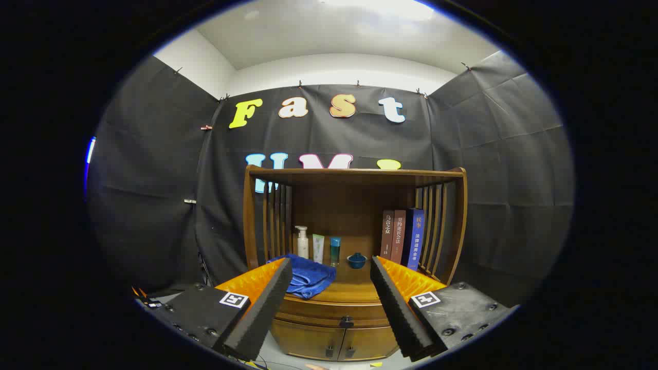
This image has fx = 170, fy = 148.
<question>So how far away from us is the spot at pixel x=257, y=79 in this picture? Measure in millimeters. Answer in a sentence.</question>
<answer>The spot at pixel x=257, y=79 lies at roughly 1333 mm from the camera.</answer>
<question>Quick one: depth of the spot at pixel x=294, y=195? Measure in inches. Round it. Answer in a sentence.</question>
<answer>From where the picture was taken, the spot at pixel x=294, y=195 is about 29 in away.</answer>
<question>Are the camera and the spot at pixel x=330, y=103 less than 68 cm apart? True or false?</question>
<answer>False</answer>
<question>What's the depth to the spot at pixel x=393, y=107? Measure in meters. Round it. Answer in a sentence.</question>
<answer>The spot at pixel x=393, y=107 lies at roughly 1.23 m from the camera.</answer>
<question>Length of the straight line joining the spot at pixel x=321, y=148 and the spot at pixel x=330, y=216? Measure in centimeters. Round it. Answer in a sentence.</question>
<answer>In the real scene, the spot at pixel x=321, y=148 and the spot at pixel x=330, y=216 are separated by 68 cm, point to point.</answer>
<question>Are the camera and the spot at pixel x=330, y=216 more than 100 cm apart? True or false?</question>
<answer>False</answer>
